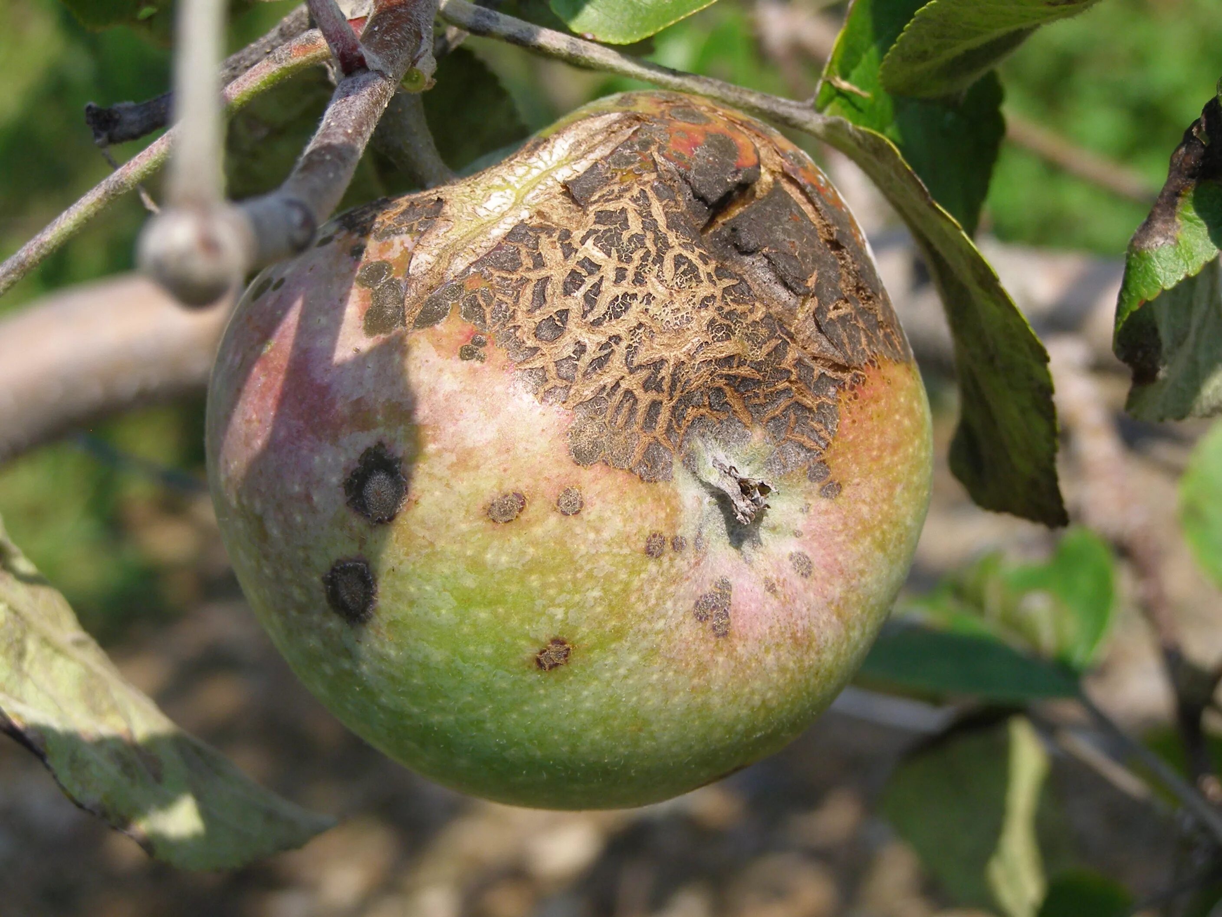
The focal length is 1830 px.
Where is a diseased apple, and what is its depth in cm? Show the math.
Pixel: (579, 460)
Endpoints: (271, 636), (878, 284)
Size in the image = sqrt((878 - 271)^2 + (636 - 284)^2) = 702 px
Actual size ≈ 6.8 cm
Depth = focal length * actual size / size in the image = 1830 * 6.8 / 702 = 17.7 cm
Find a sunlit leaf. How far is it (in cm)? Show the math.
Pixel: (981, 348)
Endpoints: (868, 129), (1055, 525)
Size in the image = sqrt((1055 - 868)^2 + (525 - 129)^2) = 438 px
Actual size ≈ 4.8 cm
Depth = focal length * actual size / size in the image = 1830 * 4.8 / 438 = 20.1 cm
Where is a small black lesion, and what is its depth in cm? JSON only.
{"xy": [376, 484], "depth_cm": 17.0}
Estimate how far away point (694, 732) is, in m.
0.177
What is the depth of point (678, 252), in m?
0.176
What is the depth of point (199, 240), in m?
0.115
